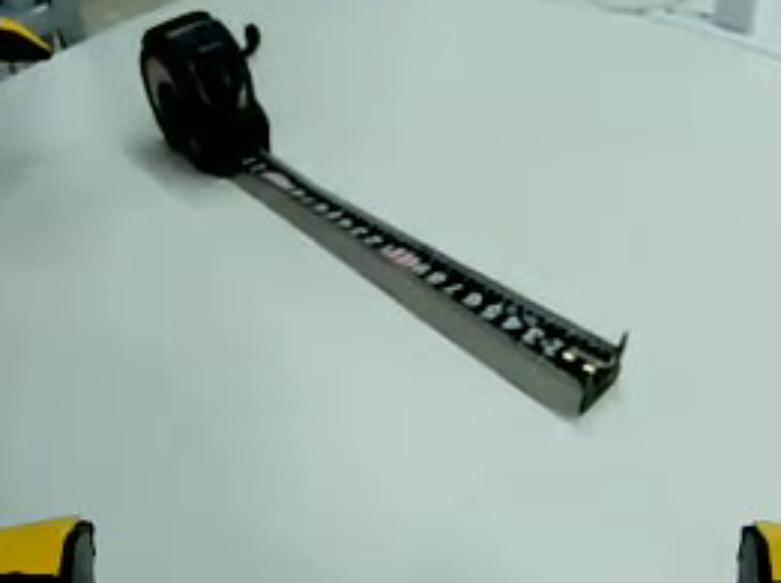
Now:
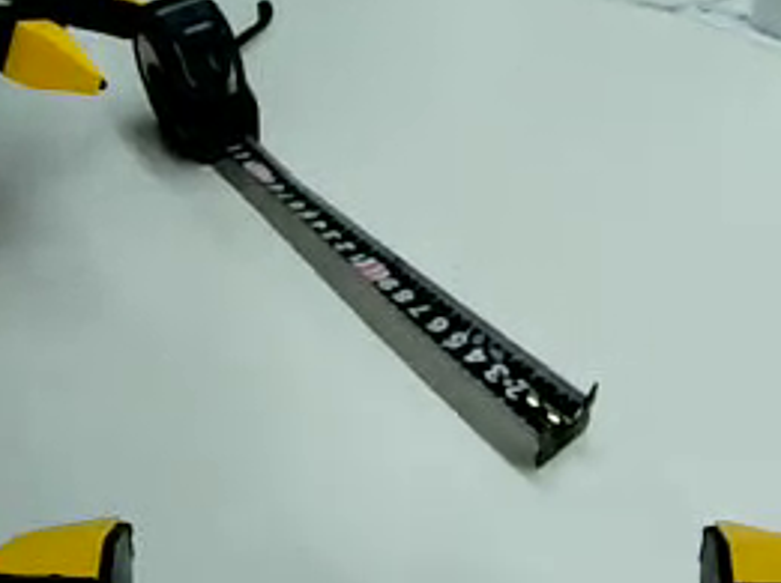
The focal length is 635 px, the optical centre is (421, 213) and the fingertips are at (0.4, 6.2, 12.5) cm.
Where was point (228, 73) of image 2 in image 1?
[240, 89]
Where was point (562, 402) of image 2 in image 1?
[597, 353]
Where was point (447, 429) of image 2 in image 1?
[486, 390]
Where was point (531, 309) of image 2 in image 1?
[557, 278]
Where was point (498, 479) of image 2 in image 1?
[545, 429]
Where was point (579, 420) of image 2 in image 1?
[612, 367]
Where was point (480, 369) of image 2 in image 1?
[518, 333]
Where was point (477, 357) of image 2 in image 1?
[513, 324]
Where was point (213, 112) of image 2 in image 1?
[227, 126]
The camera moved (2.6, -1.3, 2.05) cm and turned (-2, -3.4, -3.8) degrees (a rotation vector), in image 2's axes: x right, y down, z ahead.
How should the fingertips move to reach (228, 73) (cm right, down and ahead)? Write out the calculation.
Same point in image 1: (240, 89)
Lens distortion: small
With the camera's turn undone = (240, 89) rotated by (2, 3.4, 3.8) degrees = (288, 57)
Disparity in x = 288 - 228 = 60 px
Pixels from centre = 288 - 421 = -133 px
Depth = (focal length × move right - pixels from centre × move ahead) / disparity = (635 × 2.6 - (-133) × 2.05) / 60 = (1651 - (-272.65)) / 60 = 1923.65 / 60 = 32.1 cm
Right of the camera ≈ -10.2 cm
Down from the camera ≈ -7.5 cm
From the fingertips = (right, down, depth) - fingertips = (-10.2, -7.5, 32.1) - (0.4, 6.2, 12.5) = (-10.6, -13.7, 19.6) cm
Would closing now pinch that exact spot? no
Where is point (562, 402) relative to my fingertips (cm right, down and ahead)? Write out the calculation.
Same point in image 1: (597, 353)
Lens distortion: small
With the camera's turn undone = (597, 353) rotated by (2, 3.4, 3.8) degrees = (628, 345)
Disparity in x = 628 - 562 = 66 px
Pixels from centre = 628 - 421 = 207 px
Depth = (focal length × move right - pixels from centre × move ahead) / disparity = (635 × 2.6 - 207 × 2.05) / 66 = (1651 - 424.35) / 66 = 1226.65 / 66 = 18.6 cm
Right of the camera ≈ 4.4 cm
Down from the camera ≈ 5.8 cm
From the fingertips = (right, down, depth) - fingertips = (4.4, 5.8, 18.6) - (0.4, 6.2, 12.5) = (4.0, -0.4, 6.1) cm
Would closing now pinch that exact spot? no
